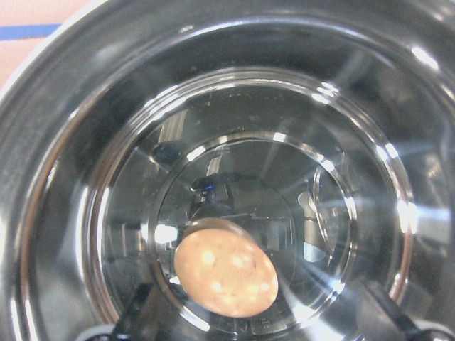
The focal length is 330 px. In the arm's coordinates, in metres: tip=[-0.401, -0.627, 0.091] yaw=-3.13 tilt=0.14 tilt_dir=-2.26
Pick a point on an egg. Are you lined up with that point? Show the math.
Egg: pixel (225, 271)
Going straight down, the gripper lands at: (250, 281)
Gap right in the picture ≈ -0.014 m
Gap up in the picture ≈ 0.005 m
Picture right, in the arm's axes = (cos(yaw), sin(yaw)) = (cos(-3.13), sin(-3.13)) = (-1.000, -0.012)
Picture up, in the arm's axes = (-sin(yaw), cos(yaw)) = (0.012, -1.000)
Move = gap right * picture right + gap up * picture up = -0.014 * (-1.000, -0.012) + 0.005 * (0.012, -1.000) = (0.014, -0.005) m
New position = tip + move = (-0.401, -0.627) + (0.014, -0.005) = (-0.387, -0.632) m
Distance to move = sqrt(0.014^2 + (-0.005)^2) = 0.015 m
Lined up (within 0.02 m)? 0.015 < 0.02, so yes
